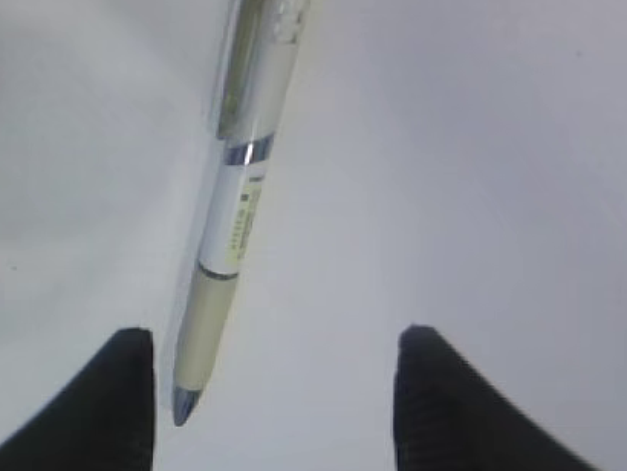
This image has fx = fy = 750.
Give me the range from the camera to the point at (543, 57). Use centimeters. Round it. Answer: 19 cm
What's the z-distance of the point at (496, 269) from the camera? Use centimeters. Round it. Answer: 22 cm
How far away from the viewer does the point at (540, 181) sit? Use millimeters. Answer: 207 mm
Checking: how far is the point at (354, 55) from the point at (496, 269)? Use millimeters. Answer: 75 mm
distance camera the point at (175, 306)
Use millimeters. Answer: 215 mm
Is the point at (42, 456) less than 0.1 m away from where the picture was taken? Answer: Yes
